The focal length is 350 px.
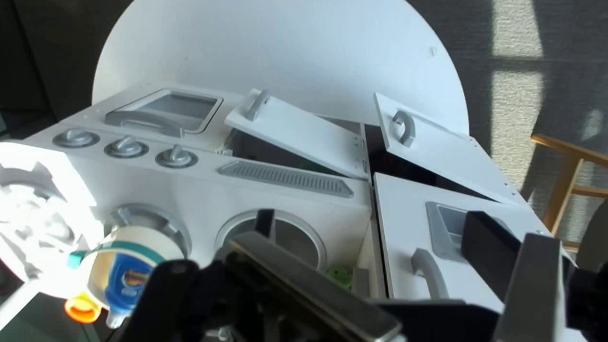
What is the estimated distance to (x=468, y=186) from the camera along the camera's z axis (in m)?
0.53

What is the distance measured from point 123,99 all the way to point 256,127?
1.007 feet

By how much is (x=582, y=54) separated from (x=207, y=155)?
1.59 meters

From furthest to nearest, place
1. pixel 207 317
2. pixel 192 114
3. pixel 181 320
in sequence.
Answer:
pixel 192 114, pixel 207 317, pixel 181 320

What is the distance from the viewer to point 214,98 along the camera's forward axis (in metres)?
0.76

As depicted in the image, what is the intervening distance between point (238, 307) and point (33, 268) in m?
0.65

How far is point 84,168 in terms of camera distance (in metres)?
0.47

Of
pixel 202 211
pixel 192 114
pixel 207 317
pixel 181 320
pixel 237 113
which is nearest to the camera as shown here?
pixel 181 320

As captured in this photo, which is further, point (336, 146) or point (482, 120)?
point (482, 120)

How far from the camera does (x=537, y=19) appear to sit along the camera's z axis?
1.36 m

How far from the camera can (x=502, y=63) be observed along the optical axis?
1.46 metres

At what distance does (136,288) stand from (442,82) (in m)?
0.73

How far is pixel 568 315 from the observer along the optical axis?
0.08 meters

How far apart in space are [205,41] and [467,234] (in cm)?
77.9

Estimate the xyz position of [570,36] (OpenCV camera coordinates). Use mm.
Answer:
(1041, -525, 1381)

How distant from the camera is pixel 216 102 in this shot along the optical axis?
73.4 cm

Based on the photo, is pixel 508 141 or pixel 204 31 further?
pixel 508 141

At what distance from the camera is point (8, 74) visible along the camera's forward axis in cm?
167.6

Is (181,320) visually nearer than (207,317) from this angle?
Yes

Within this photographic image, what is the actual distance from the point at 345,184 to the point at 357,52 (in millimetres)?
392

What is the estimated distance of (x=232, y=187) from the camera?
468 mm

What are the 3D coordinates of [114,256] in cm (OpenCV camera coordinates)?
(-23.8, 10.8, 44.3)

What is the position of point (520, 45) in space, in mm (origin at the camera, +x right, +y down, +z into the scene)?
(867, -504, 1417)
